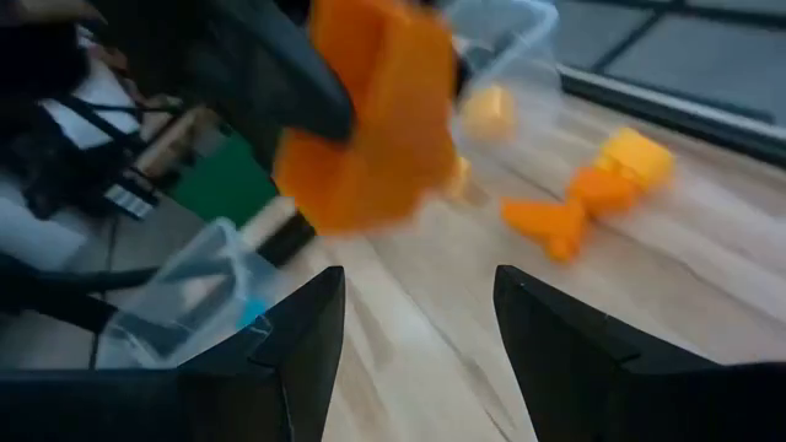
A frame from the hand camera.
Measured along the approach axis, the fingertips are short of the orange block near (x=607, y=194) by 11.9 inches.
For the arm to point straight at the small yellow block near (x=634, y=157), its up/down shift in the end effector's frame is 1.3 inches down.
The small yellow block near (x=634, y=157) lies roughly 16.0 inches from the fingertips.
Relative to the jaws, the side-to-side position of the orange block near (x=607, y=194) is 8.5 inches right.
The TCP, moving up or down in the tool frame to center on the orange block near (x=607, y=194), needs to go 2.7 inches down.
